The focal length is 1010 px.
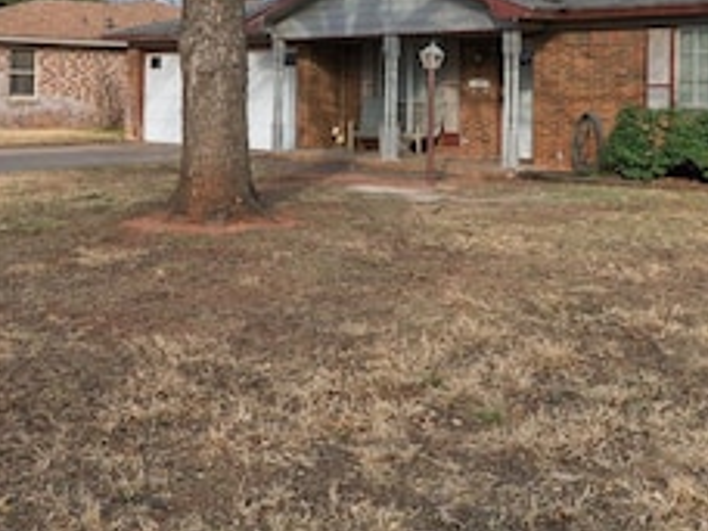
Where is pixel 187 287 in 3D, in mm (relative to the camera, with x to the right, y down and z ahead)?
(-1111, 134, 6706)

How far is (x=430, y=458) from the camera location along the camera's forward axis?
3.91m

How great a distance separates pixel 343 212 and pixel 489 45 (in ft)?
28.4

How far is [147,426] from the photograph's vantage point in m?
4.14

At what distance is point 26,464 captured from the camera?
3725 millimetres

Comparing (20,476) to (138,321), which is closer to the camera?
(20,476)

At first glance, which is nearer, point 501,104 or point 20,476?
point 20,476

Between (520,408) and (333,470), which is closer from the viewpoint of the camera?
(333,470)

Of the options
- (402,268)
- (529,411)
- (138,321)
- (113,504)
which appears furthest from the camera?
(402,268)

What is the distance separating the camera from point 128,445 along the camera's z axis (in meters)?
3.95

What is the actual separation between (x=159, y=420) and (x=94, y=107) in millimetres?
27422

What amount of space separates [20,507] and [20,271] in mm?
4078

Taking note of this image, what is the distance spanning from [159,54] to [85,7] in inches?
394

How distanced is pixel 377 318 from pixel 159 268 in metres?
2.01

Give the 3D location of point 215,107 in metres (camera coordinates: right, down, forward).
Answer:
(-1.26, -1.43, 8.97)

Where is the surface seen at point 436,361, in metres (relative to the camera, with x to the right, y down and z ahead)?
(0.39, 0.45, 5.12)

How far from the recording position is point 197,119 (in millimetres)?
9064

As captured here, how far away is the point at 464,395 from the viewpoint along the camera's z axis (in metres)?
4.62

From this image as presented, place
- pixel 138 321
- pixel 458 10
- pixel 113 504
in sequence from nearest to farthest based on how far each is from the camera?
1. pixel 113 504
2. pixel 138 321
3. pixel 458 10

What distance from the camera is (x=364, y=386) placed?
15.4 feet

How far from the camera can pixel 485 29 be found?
1576 centimetres

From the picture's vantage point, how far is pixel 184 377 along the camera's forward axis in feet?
15.7

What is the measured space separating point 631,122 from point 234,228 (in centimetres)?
794
